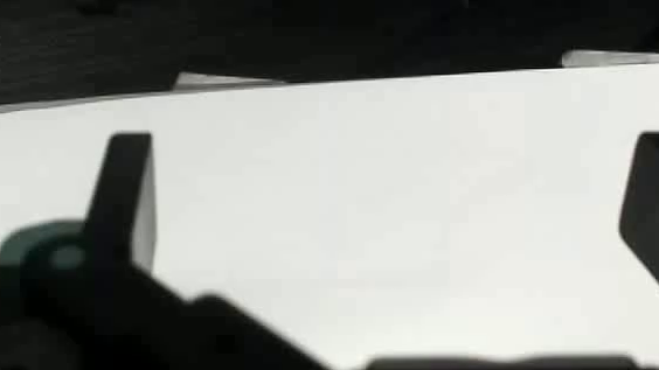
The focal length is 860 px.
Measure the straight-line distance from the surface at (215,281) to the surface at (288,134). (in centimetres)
approx. 8 cm
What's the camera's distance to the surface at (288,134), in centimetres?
approx. 41 cm
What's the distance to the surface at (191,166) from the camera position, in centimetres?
approx. 41 cm
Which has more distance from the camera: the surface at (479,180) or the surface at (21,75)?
the surface at (21,75)
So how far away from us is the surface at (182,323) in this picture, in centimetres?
approx. 9 cm
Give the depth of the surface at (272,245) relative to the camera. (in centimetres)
approx. 42 cm
